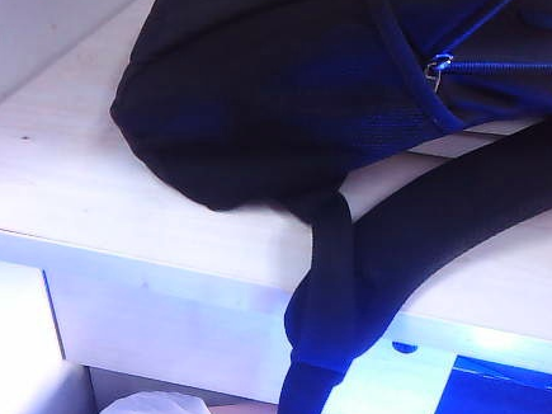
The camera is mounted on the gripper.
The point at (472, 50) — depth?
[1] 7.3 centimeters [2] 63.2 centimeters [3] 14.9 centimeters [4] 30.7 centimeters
4

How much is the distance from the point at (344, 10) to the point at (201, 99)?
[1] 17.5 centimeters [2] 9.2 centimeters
2

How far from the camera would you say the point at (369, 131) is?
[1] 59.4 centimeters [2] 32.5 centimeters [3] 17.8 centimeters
2

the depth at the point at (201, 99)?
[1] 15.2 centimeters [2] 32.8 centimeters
2

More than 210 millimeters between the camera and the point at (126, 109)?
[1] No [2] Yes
2

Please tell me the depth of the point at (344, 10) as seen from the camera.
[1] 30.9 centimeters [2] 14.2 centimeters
1

